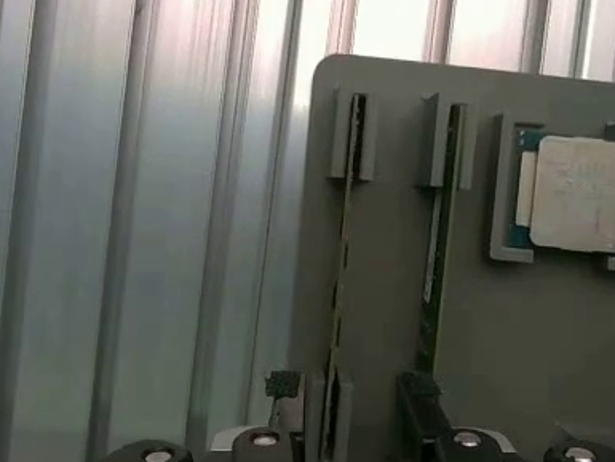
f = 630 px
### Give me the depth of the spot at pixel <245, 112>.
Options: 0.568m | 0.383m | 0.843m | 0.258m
0.258m

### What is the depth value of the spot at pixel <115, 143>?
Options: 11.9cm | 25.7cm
25.7cm

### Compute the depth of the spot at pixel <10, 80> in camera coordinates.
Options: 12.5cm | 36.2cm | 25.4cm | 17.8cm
25.4cm

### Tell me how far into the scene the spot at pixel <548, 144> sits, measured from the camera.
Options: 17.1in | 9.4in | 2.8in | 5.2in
9.4in

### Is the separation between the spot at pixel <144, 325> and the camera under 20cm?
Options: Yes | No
No

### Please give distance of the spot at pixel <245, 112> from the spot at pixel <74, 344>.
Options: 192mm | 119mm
119mm

